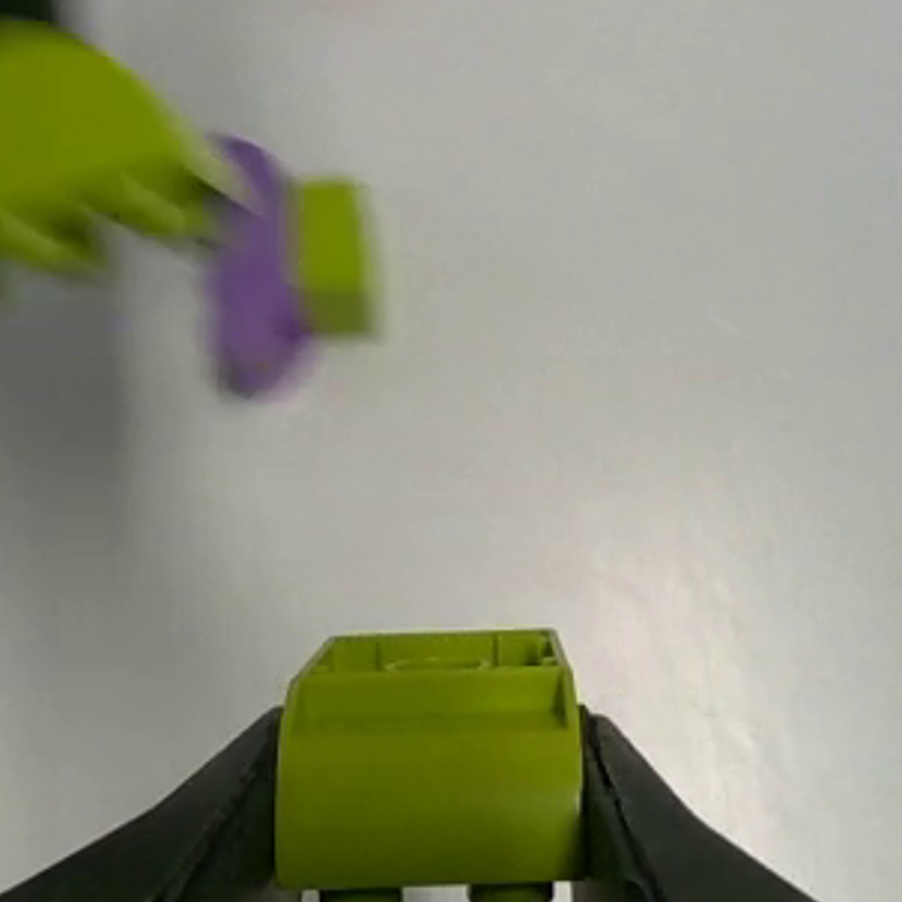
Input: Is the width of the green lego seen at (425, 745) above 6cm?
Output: no
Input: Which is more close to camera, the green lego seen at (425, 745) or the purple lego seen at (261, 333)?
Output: the green lego
